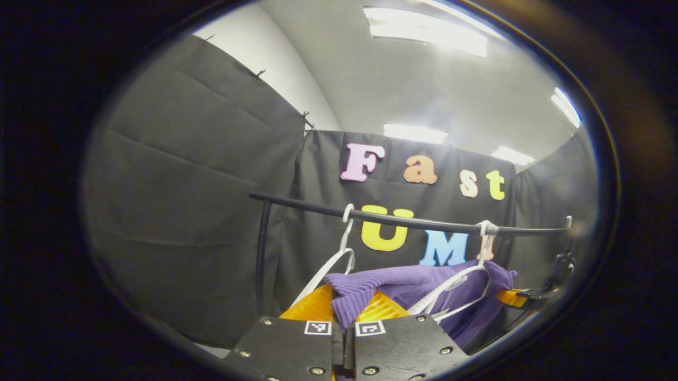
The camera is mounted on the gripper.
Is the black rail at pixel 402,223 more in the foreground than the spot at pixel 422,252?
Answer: Yes.
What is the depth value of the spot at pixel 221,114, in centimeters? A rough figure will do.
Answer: 62 cm.
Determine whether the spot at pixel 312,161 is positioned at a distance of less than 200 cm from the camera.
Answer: Yes.
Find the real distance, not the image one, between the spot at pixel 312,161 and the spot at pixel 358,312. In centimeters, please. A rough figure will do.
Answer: 123 cm.
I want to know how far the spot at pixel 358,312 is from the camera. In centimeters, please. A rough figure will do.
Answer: 8 cm.
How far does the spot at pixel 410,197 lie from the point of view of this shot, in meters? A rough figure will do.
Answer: 1.08 m.
